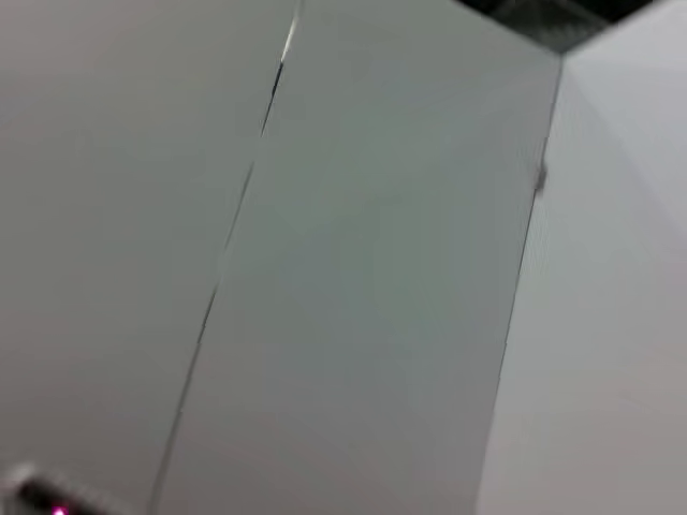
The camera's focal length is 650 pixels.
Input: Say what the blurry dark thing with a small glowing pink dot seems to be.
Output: It looks like part of a device with a small light, but it's too blurry to be sure.
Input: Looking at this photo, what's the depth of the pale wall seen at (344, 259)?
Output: 31.6 inches
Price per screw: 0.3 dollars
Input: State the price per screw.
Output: 0.3 dollars
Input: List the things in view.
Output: Pale grey panels, thin dark seams, a dark gap at the top, a blurry object in the corner
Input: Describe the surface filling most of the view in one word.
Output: Panels
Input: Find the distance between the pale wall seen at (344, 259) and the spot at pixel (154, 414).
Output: 11.1 inches
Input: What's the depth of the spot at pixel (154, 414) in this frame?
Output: 27.5 inches
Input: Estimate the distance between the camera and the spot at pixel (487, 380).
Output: 34.0 inches
